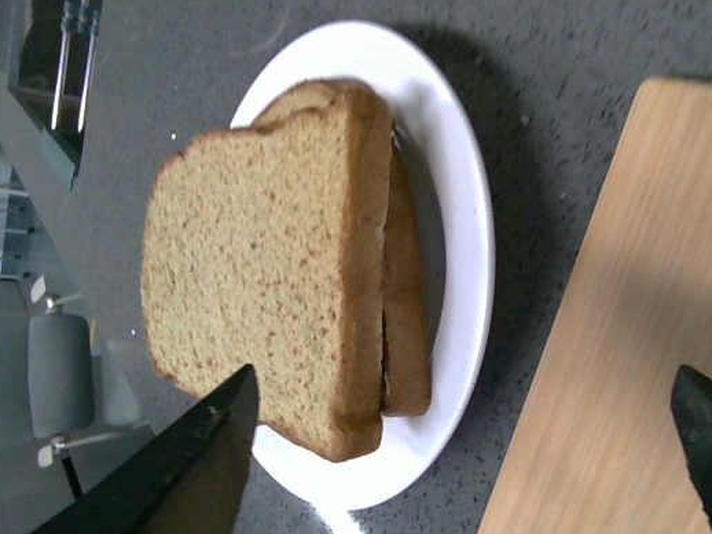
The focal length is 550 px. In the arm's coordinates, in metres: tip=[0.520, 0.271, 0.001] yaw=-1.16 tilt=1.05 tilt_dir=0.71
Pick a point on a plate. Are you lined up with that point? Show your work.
Plate: at (342, 50)
Where the gripper would land if it went straight down: (554, 438)
Error right in the image ≈ -0.064 m
Error up in the image ≈ 0.152 m
Image right, in the arm's axes = (cos(yaw), sin(yaw)) = (cos(-1.16), sin(-1.16)) = (0.399, -0.917)
Image up, in the arm's axes = (-sin(yaw), cos(yaw)) = (0.917, 0.399)
Move = error right × image right + error up × image up = -0.064 × (0.399, -0.917) + 0.152 × (0.917, 0.399) = (0.114, 0.119) m
Target = tip + move = (0.520, 0.271) + (0.114, 0.119) = (0.634, 0.390) m
Distance to move = √(0.114² + 0.119²) = 0.165 m
Lined up (within 0.02 m)? 0.165 ≥ 0.02, so no
